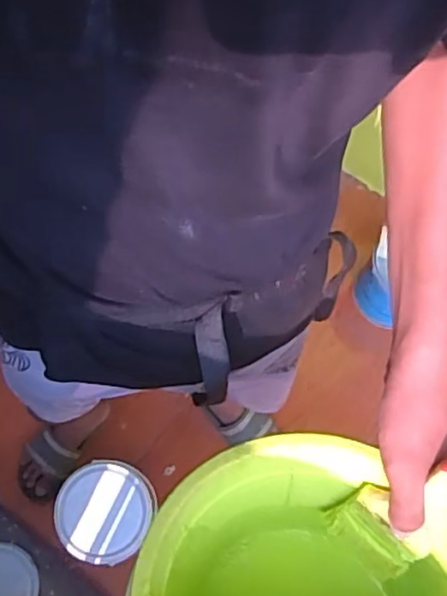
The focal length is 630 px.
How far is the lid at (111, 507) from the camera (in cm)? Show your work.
Edges: (104, 460), (104, 567)
True size ~ 20.6 cm
Apparent size = 567 - 460 = 107 px
Distance from the camera = focal length * true size / apparent size = 630 * 20.6 / 107 = 121.3 cm
